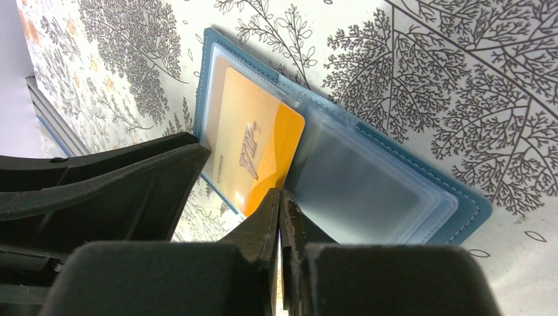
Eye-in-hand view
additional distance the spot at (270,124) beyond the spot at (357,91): 3 centimeters
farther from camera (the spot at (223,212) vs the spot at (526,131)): the spot at (223,212)
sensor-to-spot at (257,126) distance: 15 centimeters
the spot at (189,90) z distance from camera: 19 centimeters
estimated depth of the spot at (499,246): 10 centimeters
